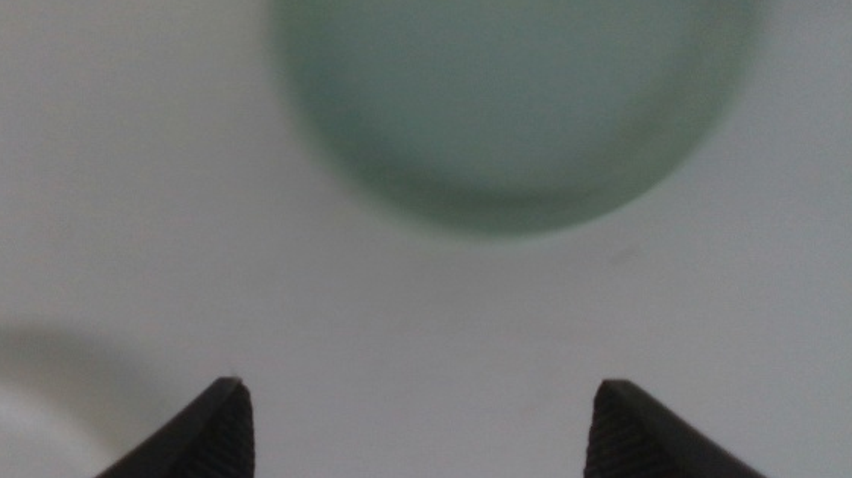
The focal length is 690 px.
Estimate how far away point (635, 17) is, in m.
0.285
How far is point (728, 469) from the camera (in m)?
0.086
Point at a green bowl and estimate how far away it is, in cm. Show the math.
Pixel: (520, 94)
Endpoints: (293, 103), (726, 103)
Size in pixels = 726 − 293 = 433 px
True size ≈ 17.8 cm
Depth = focal length × true size ÷ size in pixels = 690 × 17.8 ÷ 433 = 28.4 cm
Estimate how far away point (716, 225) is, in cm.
27.5
